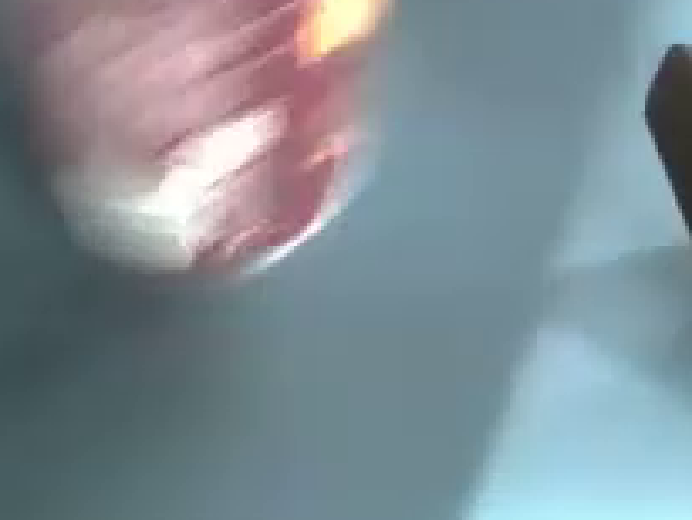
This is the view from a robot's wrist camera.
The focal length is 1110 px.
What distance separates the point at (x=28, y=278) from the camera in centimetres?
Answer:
Roughly 21.0 centimeters
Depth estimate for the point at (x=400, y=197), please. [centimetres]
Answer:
Roughly 23.0 centimeters
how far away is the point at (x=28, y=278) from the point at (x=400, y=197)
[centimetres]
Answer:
Roughly 7.6 centimeters
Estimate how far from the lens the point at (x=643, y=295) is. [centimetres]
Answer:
Roughly 22.7 centimeters
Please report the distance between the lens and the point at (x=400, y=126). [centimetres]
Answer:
Roughly 23.7 centimeters
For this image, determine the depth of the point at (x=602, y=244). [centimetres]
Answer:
Roughly 23.0 centimeters
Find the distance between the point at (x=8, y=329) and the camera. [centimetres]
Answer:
Roughly 20.4 centimeters
